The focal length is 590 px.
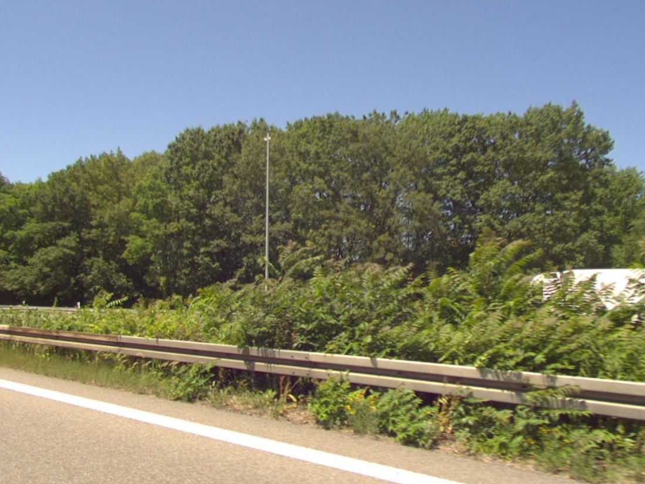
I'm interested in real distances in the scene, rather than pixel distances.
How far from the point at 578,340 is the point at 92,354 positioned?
329 inches

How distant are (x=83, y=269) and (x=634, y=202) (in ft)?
234

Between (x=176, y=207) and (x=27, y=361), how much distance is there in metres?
53.4

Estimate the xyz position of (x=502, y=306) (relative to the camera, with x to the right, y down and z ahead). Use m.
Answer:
(2.08, 0.73, 6.93)

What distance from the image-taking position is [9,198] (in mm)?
76311

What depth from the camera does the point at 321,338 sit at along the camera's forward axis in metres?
7.68

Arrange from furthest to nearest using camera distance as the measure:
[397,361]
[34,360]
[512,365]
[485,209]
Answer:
[485,209] → [34,360] → [397,361] → [512,365]

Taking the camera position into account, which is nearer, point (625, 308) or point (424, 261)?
point (625, 308)

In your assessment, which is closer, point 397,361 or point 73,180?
point 397,361

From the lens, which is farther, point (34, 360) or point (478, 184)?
point (478, 184)

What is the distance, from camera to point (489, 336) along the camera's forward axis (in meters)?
6.07

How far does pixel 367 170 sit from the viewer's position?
6546cm

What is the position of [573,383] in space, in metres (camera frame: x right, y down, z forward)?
(2.19, 1.20, 5.20)

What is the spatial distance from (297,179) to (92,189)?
27.2 metres

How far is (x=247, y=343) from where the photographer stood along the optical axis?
7968mm

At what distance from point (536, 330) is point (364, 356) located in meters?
2.02

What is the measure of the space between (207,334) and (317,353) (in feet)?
5.95

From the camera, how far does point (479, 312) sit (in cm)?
701

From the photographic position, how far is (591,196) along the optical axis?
61933 mm

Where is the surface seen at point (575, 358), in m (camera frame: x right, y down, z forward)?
(2.30, 1.04, 5.45)

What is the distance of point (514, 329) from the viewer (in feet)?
20.0

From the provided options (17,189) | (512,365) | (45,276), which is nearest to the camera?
(512,365)

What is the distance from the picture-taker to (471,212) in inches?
2424
